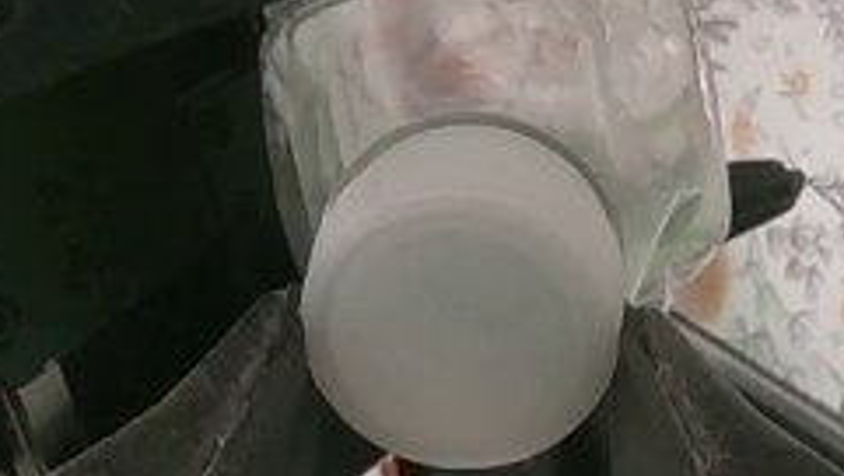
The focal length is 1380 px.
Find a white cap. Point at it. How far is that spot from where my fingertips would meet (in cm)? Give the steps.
Where the fingertips would meet: at (470, 326), depth ≈ 14.9 cm
White cap: at (467, 278), depth ≈ 13.1 cm
Ahead = object depth - fingertip depth = 13.1 - 14.9 = -1.8 cm
Right of the fingertips ≈ 0.0 cm
Down from the fingertips ≈ -0.7 cm
Distance = √(ahead² + right² + down²) = √((-1.8)² + 0.0² + (-0.7)²) = 1.9 cm
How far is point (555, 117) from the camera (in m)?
0.164
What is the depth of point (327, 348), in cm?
13.5
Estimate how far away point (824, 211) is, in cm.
51.2
